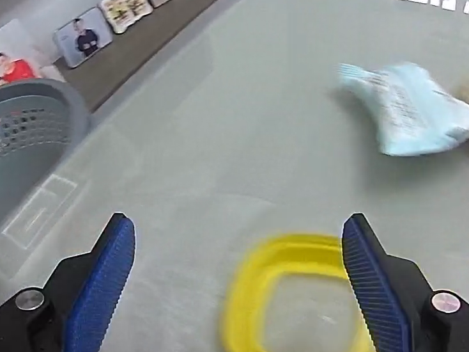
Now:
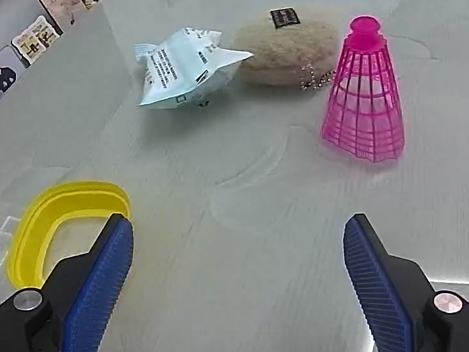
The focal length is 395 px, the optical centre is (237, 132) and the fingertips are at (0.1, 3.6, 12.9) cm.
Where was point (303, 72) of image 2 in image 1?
out of view
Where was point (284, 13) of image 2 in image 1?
out of view
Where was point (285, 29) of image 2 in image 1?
out of view
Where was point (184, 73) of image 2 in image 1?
[431, 122]
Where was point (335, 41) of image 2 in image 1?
out of view
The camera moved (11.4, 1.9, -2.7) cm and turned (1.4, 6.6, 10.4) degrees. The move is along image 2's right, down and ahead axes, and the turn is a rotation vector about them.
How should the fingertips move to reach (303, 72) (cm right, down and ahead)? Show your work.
In image 1: out of view, so can't triangulate
Estimated depth: about 24.2 cm
Right of the camera = (x - centre x) * depth / focal length = (303 - 237) * 24.2 / 395 = 4.0 cm
Down from the camera = (y - centre y) * depth / focal length = (72 - 132) * 24.2 / 395 = -3.7 cm
From the fingertips = (right, down, depth) - fingertips = (4.0, -3.7, 24.2) - (0.1, 3.6, 12.9) = (3.9, -7.3, 11.3) cm
Would the fingertips close on that exact spot? no
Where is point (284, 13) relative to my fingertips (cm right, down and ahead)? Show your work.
In image 1: out of view, so can't triangulate
Estimated depth: about 24.9 cm
Right of the camera: about 3.1 cm
Down from the camera: about -7.8 cm
From the fingertips = (right, down, depth) - fingertips = (3.1, -7.8, 24.9) - (0.1, 3.6, 12.9) = (3.0, -11.4, 12.0) cm
Would the fingertips close on that exact spot? no
